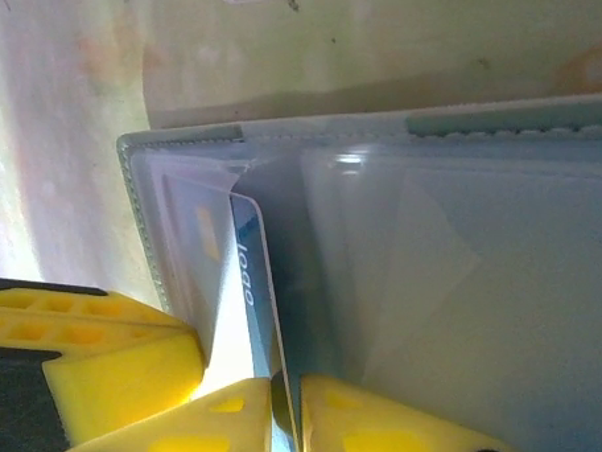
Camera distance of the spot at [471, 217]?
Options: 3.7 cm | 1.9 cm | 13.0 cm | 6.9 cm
6.9 cm
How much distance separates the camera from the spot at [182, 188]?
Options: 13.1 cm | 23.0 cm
13.1 cm
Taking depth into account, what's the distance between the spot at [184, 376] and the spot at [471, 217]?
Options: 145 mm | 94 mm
94 mm
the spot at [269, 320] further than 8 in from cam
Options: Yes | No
No
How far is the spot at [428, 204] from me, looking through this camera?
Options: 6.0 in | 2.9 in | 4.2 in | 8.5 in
2.9 in
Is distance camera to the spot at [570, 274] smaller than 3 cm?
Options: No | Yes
No
